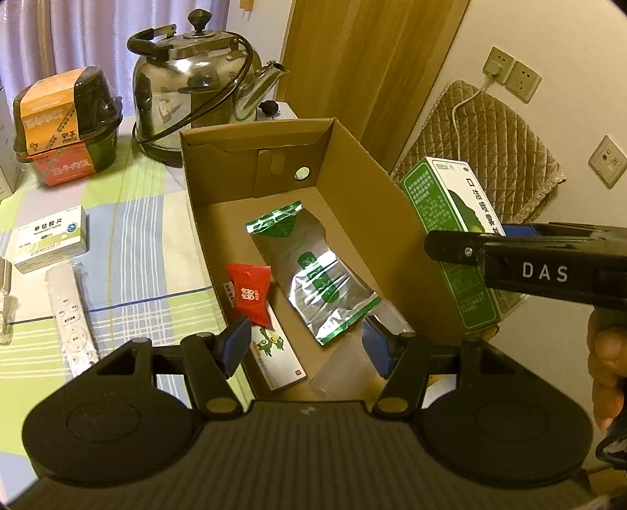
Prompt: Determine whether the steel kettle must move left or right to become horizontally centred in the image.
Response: right

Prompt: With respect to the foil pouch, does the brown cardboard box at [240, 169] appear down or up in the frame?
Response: up

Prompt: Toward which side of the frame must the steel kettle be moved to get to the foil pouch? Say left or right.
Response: right

